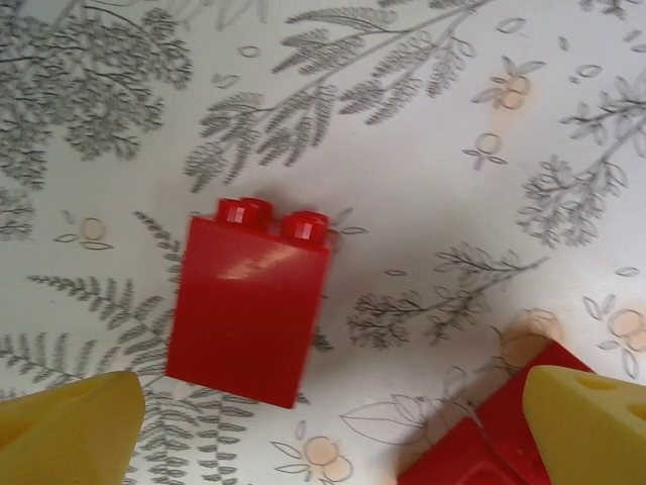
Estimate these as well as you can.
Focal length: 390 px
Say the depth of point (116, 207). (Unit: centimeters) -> 12.0 cm
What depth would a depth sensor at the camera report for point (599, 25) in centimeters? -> 10.1 cm
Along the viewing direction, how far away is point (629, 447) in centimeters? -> 6.3 cm
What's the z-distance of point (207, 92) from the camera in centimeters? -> 11.2 cm
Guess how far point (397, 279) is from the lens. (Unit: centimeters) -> 11.5 cm
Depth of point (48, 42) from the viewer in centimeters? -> 11.5 cm
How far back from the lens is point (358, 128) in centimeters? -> 11.0 cm
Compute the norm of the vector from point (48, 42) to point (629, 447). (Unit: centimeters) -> 16.8 cm
